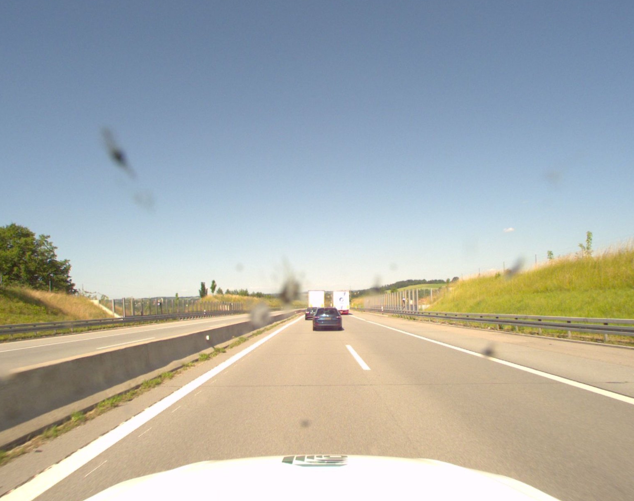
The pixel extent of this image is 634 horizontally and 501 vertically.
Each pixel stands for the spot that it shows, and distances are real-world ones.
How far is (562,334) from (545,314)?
3.78m

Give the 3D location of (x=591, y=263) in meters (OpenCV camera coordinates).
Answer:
(15.50, 0.85, 23.08)

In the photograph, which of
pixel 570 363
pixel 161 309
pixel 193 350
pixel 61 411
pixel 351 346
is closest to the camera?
pixel 61 411

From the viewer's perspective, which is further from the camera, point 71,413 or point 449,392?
point 449,392

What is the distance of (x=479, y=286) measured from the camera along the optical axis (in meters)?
36.8

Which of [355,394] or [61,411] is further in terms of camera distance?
[355,394]

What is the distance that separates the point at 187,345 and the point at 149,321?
112ft

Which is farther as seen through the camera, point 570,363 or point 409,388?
point 570,363

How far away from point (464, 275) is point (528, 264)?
14.3 meters

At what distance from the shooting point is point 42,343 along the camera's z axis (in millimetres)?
19874

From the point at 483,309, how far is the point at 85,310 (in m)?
33.9

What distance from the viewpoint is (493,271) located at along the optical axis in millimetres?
37644

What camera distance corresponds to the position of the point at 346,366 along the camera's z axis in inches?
380

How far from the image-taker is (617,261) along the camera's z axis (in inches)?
818

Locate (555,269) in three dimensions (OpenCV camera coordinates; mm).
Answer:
(15390, 1311, 26281)

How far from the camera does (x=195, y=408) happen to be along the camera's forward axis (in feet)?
19.0

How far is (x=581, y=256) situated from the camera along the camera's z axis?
82.1 ft

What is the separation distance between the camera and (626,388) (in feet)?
22.7

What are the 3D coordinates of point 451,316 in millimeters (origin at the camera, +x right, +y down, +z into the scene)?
(9566, 4722, 28381)

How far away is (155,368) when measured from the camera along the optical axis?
8.38 m

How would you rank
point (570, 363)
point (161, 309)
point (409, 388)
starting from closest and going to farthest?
point (409, 388)
point (570, 363)
point (161, 309)

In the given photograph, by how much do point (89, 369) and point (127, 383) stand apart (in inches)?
38.6

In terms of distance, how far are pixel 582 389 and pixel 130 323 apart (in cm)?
3949
